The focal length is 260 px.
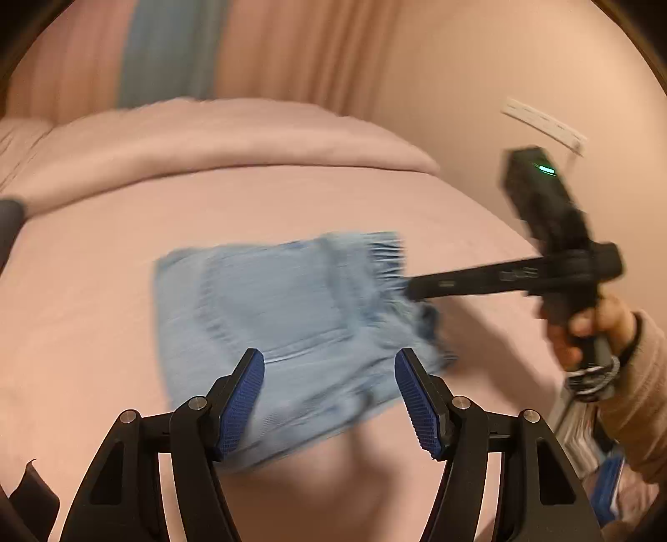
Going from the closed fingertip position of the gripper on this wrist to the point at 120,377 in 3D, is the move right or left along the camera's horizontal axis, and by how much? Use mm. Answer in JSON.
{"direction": "left", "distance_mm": 163}

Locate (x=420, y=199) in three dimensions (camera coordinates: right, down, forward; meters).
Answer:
(0.212, -0.199, 0.567)

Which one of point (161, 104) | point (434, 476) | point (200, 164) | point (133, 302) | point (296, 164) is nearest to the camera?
point (434, 476)

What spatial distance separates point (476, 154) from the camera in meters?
0.898

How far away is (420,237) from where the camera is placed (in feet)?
1.379

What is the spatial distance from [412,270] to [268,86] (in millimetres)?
1205

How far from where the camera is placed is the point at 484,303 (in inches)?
12.53

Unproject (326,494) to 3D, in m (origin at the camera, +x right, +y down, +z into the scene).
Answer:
(-0.003, 0.135, 0.122)

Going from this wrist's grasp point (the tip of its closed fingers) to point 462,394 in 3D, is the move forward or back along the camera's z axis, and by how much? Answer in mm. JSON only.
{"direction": "forward", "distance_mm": 69}

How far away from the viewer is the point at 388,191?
0.555m

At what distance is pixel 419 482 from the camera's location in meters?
0.134

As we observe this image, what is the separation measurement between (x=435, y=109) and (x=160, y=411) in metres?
1.395

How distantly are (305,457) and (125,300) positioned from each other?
21.3 cm

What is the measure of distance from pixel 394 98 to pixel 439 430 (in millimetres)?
1503

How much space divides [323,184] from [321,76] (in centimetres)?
97.3

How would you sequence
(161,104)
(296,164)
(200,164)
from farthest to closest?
(161,104)
(296,164)
(200,164)

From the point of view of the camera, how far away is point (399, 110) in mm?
1103

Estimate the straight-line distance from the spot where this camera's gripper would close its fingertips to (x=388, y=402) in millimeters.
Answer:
85

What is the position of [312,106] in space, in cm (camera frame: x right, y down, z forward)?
(-9.5, -86.2, 103.9)

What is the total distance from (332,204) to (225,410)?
40.7 centimetres

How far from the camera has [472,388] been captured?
0.675 ft

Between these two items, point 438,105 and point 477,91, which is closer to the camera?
point 477,91

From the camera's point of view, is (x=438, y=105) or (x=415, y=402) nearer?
(x=415, y=402)

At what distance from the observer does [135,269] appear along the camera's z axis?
8.68 inches

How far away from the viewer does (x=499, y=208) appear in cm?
89.6

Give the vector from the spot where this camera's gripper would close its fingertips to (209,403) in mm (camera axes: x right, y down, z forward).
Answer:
(-40, 5, -61)

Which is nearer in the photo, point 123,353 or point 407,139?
point 123,353
